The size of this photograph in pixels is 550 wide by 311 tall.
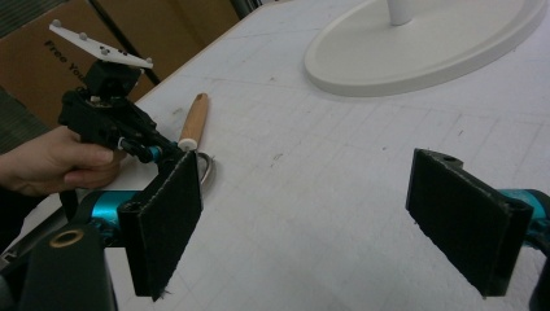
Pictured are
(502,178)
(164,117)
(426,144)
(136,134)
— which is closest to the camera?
(502,178)

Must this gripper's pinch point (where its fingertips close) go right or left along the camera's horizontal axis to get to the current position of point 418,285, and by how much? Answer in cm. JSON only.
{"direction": "right", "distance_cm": 5.4}

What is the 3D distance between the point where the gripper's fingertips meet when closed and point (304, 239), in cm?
6.9

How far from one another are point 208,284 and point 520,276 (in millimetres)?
154

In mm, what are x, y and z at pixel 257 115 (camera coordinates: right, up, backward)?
(-18, 41, -295)

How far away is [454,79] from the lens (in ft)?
0.664

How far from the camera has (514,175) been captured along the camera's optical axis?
137mm

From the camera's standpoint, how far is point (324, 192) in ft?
0.602

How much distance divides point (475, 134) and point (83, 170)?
36.0 cm

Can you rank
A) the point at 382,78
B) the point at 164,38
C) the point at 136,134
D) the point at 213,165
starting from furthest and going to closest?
the point at 164,38, the point at 136,134, the point at 213,165, the point at 382,78

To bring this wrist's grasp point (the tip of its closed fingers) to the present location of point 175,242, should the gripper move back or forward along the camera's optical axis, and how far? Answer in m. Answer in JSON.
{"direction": "back", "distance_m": 0.031}

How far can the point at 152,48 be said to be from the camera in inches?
68.84

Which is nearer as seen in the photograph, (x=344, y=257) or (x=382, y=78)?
(x=344, y=257)

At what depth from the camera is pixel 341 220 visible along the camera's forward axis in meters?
0.163

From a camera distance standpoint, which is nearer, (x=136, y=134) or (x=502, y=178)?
(x=502, y=178)

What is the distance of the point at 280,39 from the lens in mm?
431

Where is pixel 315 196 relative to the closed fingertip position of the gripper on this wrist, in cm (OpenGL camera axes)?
(1.8, -2.0, -7.2)

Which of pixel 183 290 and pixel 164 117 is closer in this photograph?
pixel 183 290

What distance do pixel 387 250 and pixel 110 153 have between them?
0.915ft

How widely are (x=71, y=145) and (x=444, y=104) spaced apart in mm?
342

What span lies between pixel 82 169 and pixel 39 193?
0.259 feet

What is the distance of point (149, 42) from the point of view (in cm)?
173.0

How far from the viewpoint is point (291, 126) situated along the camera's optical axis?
0.253 metres

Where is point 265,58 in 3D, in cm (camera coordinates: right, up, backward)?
(-1.4, 13.7, -40.2)

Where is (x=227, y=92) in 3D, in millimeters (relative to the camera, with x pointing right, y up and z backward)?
(-63, 83, -377)

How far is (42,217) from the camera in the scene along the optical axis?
5.677ft

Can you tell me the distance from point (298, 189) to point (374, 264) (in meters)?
0.072
